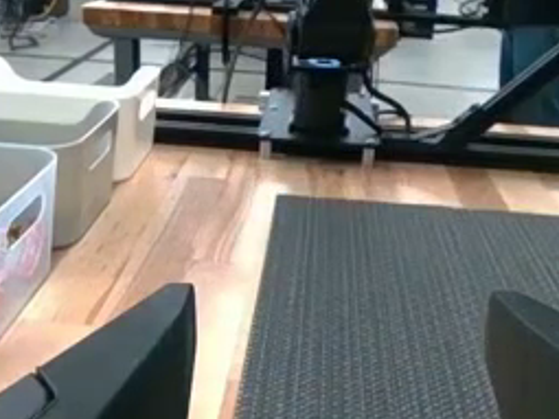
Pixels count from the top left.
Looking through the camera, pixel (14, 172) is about 49.7 centimeters away.
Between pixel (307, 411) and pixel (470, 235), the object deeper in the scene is pixel (470, 235).
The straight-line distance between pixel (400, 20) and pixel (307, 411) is 152.9 centimeters.
